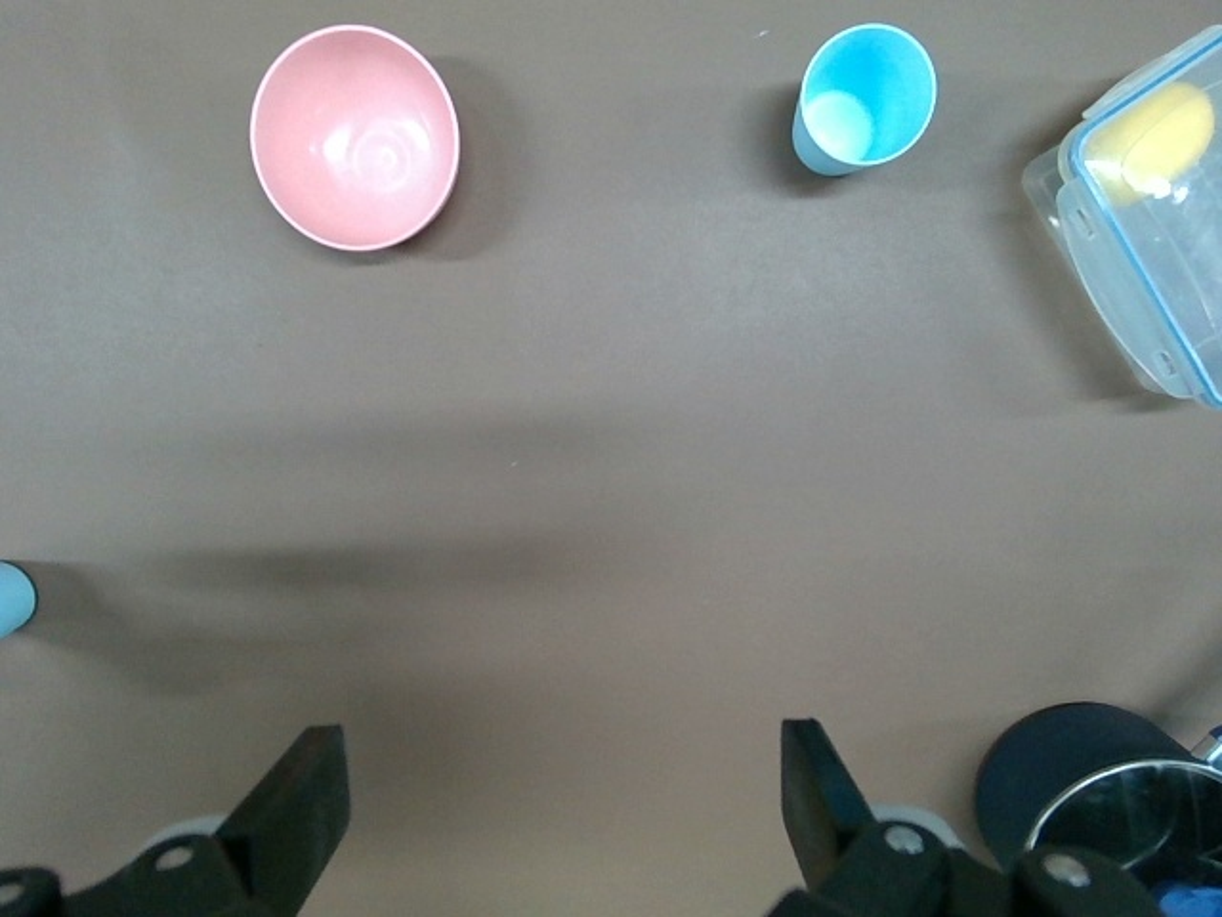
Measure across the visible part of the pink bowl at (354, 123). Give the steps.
Real size ≈ 13.3 cm
Edge pixels: (251, 137), (459, 137)
Apparent size = 459 - 251 = 208 px
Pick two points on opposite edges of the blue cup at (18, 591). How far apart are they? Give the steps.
Real size ≈ 4.5 cm
Edge pixels: (18, 568), (18, 627)
Apparent size = 627 - 568 = 59 px
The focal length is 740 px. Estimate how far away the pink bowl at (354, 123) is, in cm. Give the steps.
Distance = focal length × real size / apparent size = 740 × 13.3 / 208 = 47.3 cm
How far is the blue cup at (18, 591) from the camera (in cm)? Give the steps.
Distance = focal length × real size / apparent size = 740 × 4.5 / 59 = 56.4 cm
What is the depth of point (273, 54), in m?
0.51
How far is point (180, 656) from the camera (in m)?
0.58
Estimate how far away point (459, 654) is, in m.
0.57
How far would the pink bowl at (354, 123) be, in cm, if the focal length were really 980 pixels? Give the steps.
Distance = focal length × real size / apparent size = 980 × 13.3 / 208 = 62.7 cm
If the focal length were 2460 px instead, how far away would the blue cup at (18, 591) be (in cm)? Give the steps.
Distance = focal length × real size / apparent size = 2460 × 4.5 / 59 = 187.6 cm
